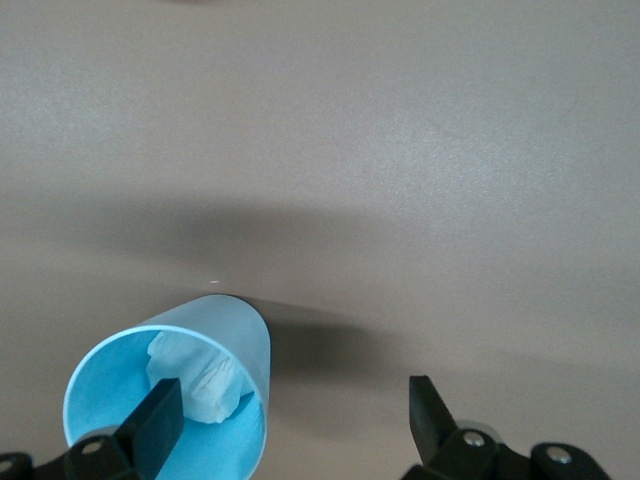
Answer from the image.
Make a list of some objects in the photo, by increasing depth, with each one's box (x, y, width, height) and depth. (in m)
- light blue cup: [63, 295, 207, 185]; 0.174 m
- white crumpled tissue: [146, 331, 107, 93]; 0.194 m

